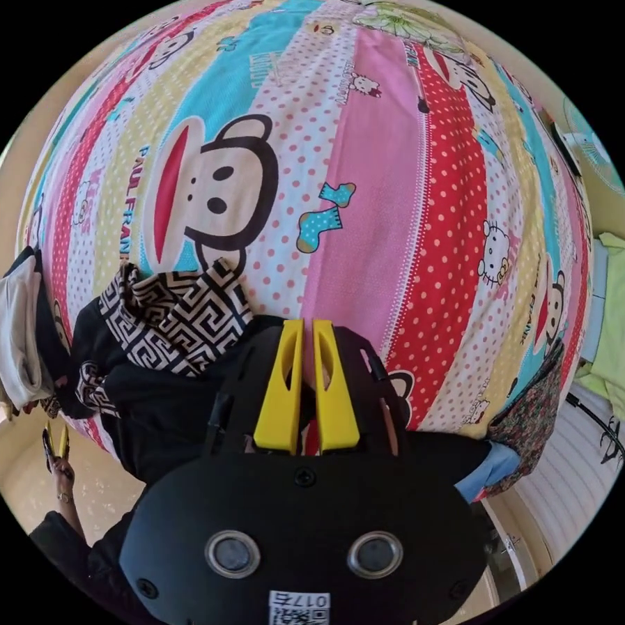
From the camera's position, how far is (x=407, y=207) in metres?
0.169

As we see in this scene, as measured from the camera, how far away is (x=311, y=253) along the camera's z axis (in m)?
0.179

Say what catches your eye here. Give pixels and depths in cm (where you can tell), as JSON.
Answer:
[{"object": "colourful cartoon-print bedsheet", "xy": [360, 194], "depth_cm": 16.7}, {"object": "floral cloth", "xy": [527, 417]}, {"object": "black turtleneck", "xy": [152, 402]}]

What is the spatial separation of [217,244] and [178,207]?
0.214ft

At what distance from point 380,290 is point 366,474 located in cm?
16.7

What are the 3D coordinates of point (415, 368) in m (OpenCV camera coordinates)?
(0.121, 0.063, 0.204)

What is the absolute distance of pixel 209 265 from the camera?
18.0 cm

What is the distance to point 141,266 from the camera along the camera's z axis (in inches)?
6.75

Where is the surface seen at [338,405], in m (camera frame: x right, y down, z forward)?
(0.010, 0.035, 0.068)

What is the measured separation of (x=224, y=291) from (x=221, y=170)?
127 mm

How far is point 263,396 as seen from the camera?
70mm

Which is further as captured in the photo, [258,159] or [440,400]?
[440,400]

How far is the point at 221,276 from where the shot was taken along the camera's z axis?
0.177m

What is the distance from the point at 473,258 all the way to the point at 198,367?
347 mm

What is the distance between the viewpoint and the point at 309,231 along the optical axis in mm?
174

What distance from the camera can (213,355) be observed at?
19.8 cm
